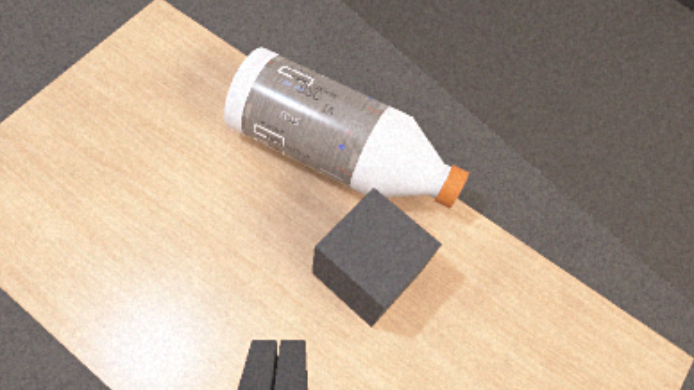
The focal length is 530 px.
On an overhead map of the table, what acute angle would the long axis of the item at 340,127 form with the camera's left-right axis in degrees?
27

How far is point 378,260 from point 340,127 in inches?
3.9

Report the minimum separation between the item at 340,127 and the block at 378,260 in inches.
0.3

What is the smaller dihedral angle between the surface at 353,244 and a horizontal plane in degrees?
0

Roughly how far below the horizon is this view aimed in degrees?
64

